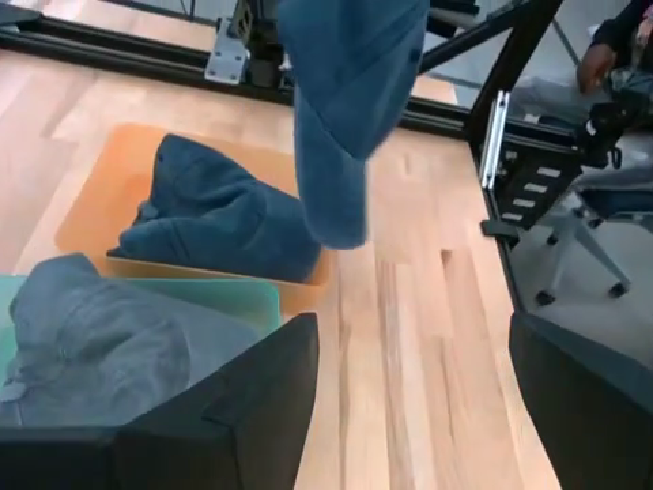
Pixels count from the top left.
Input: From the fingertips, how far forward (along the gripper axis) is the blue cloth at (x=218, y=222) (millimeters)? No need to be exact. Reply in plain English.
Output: 307 mm from the fingertips.
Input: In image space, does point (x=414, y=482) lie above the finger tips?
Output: No.
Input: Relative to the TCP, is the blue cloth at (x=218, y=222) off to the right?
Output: No.
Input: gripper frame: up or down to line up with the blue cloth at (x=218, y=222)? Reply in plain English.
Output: Go down.
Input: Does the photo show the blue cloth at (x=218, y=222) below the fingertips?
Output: No.
